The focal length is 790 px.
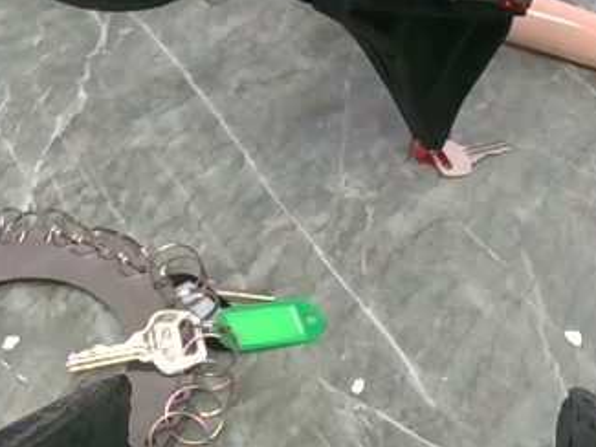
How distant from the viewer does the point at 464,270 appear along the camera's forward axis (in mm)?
377

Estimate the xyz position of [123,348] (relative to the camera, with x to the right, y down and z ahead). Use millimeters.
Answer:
(-69, 51, 320)

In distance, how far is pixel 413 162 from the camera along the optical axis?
43.2 cm

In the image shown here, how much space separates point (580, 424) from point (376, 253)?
10.15 inches

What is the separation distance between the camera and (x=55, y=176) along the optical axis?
15.82 inches

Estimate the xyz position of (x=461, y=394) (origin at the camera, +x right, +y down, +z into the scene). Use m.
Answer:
(0.070, 0.073, 0.326)

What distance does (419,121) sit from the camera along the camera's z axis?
40.4 cm

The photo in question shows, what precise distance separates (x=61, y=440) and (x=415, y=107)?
30.7 centimetres

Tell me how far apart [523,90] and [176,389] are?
29.6 cm

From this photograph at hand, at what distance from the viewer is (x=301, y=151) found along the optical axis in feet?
1.413

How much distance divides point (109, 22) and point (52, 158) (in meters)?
0.125

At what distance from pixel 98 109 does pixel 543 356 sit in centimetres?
26.5

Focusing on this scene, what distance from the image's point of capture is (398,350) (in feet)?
1.118

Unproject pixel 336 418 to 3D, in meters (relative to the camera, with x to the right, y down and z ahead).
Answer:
(0.016, 0.079, 0.314)

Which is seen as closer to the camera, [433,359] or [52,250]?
[433,359]

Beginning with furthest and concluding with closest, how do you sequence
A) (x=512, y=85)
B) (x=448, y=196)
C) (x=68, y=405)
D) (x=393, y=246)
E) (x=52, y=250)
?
(x=512, y=85) > (x=448, y=196) > (x=393, y=246) > (x=52, y=250) > (x=68, y=405)

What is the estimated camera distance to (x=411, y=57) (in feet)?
1.237

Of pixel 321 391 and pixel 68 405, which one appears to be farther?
pixel 321 391

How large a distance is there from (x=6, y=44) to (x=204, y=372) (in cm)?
25.4

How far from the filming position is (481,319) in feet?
1.169

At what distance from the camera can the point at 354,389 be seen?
0.325m

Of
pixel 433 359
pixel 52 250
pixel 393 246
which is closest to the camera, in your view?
pixel 433 359

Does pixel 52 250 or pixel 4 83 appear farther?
pixel 4 83
